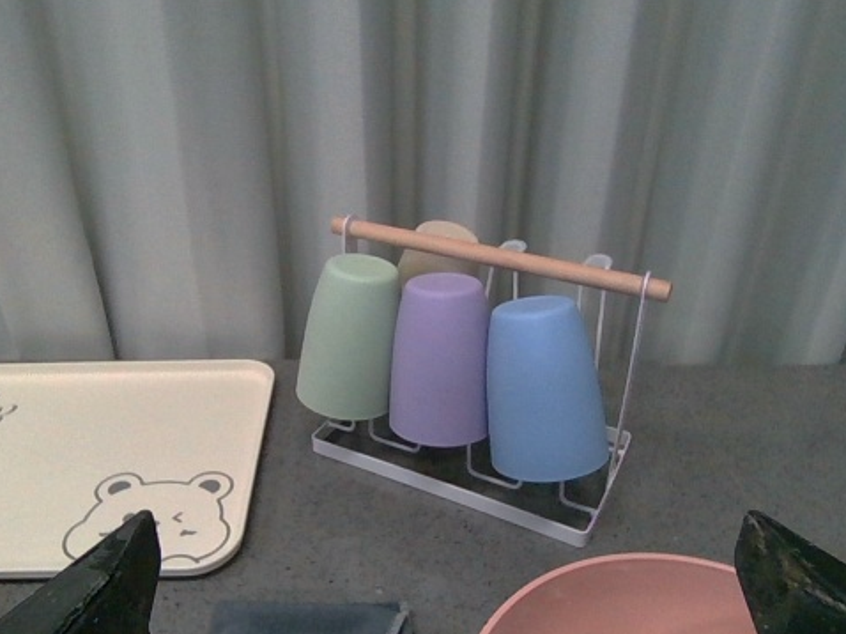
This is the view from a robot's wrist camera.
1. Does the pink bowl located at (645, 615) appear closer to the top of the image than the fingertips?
No.
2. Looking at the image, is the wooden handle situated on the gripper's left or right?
Right.
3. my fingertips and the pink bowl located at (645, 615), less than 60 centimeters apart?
Yes.
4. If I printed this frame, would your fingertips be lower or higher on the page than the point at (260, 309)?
Lower.
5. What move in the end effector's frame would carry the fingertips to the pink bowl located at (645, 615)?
12.7 centimeters right, 21.4 centimeters down, 16.9 centimeters forward.
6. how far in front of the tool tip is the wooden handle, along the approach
37.0 centimeters.
